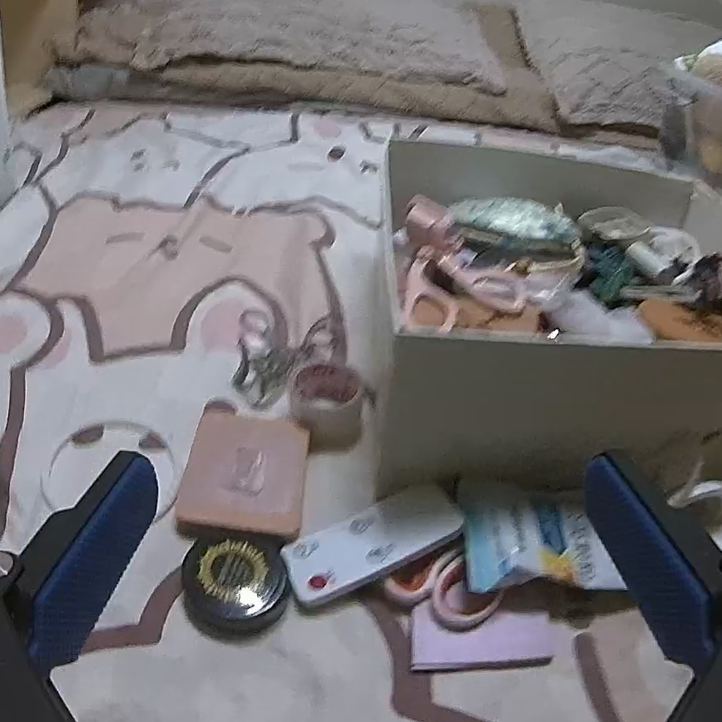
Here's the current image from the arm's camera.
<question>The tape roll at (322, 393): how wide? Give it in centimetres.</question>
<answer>Probably around 4.0 centimeters.</answer>
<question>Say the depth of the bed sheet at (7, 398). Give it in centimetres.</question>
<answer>I'd say 26.7 centimeters.</answer>
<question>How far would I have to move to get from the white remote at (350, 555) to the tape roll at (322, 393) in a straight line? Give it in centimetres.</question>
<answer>That's roughly 10.2 centimeters.</answer>
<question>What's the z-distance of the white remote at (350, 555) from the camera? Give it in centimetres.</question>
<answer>Roughly 21.5 centimeters.</answer>
